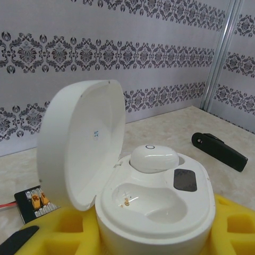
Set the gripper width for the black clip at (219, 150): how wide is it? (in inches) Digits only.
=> 1.8
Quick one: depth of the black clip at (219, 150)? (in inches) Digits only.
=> 21.6
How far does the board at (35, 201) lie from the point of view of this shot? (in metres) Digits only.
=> 0.315
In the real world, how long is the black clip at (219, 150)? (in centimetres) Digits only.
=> 15.5
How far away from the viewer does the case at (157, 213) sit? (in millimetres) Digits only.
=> 64
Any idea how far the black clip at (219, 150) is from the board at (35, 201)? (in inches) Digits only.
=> 16.8
